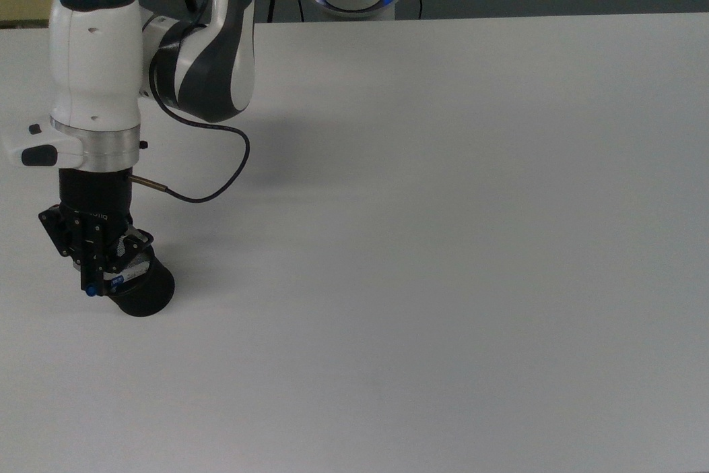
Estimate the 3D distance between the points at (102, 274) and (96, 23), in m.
0.30
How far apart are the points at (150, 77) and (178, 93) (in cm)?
3.4
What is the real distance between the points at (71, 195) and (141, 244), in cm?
9.0
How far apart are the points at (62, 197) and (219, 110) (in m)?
0.20
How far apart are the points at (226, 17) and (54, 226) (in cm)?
31.8
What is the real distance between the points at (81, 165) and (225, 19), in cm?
21.6
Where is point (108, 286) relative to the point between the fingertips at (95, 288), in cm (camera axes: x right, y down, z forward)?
2.2, -0.3, -1.2
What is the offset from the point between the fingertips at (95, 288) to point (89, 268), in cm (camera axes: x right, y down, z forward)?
0.0, -2.6, -1.5
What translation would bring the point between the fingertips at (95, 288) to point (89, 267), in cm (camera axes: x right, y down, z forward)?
0.1, -2.7, -1.6
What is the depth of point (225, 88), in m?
0.66
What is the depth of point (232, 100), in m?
0.67
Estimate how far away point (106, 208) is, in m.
0.66
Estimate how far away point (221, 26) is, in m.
0.65
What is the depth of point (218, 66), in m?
0.64
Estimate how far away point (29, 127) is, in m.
0.62
